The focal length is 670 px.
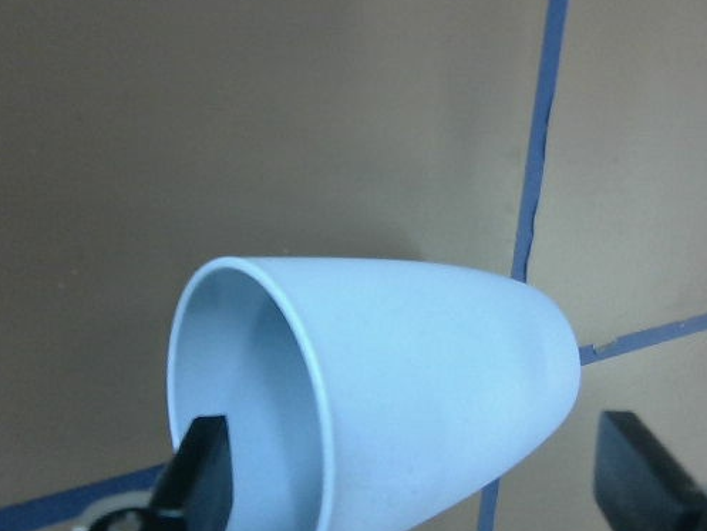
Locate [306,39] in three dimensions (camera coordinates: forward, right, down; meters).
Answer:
(0.188, -0.013, -0.064)

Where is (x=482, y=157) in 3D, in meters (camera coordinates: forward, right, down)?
(0.236, 0.046, -0.038)

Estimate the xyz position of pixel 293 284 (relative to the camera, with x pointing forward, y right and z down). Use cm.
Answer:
(14.9, -1.3, 0.4)

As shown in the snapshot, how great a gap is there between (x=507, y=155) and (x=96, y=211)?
0.469ft

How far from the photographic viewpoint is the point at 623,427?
0.441ft

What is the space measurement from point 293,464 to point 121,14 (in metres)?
0.129

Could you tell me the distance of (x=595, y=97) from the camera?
258mm

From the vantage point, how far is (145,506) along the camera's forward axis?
0.365 ft

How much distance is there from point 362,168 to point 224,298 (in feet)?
0.201

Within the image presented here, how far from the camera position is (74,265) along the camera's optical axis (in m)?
0.172

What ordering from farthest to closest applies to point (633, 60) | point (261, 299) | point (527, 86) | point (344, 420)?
point (633, 60)
point (527, 86)
point (261, 299)
point (344, 420)

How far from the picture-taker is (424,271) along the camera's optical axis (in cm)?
18.5

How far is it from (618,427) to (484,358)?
0.139ft

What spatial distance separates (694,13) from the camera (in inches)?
10.87

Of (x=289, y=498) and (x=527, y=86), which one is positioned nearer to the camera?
(x=289, y=498)

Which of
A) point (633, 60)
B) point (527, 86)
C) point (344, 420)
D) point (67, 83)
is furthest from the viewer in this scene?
point (633, 60)

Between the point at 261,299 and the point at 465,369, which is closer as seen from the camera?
the point at 465,369

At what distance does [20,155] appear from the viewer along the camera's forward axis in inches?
6.24

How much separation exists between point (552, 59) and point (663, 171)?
9.2 centimetres

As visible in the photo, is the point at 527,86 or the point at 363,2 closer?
the point at 363,2

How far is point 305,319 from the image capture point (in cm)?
14.1

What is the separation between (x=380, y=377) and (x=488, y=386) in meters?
0.037

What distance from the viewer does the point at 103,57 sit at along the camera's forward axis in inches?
6.38
